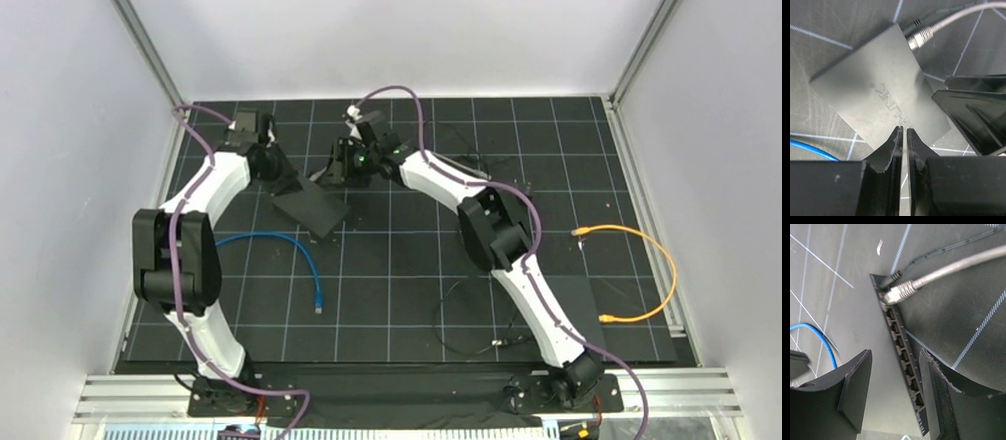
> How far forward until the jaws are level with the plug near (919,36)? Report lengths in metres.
Roughly 0.099 m ahead of the tips.
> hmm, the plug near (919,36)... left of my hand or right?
I'm going with right.
